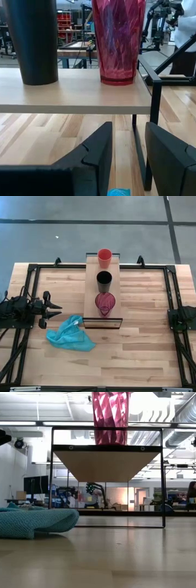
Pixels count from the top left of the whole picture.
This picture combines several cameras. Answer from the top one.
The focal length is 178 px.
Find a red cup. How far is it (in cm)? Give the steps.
Location: (117, 38)
Edge pixels: (96, 42), (139, 42)
Size in pixels = 139 − 96 = 43 px
Real size ≈ 6.8 cm
Depth = focal length × real size / size in pixels = 178 × 6.8 / 43 = 28.1 cm
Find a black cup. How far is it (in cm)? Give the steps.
Location: (35, 38)
Edge pixels: (13, 43), (57, 40)
Size in pixels = √((57 − 13)² + (43 − 40)²) = 44 px
Real size ≈ 6.4 cm
Depth = focal length × real size / size in pixels = 178 × 6.4 / 44 = 25.9 cm
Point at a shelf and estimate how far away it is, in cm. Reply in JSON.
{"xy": [49, 90], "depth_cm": 27.0}
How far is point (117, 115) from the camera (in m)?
0.507
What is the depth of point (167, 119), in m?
0.493
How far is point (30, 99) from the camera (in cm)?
23.6
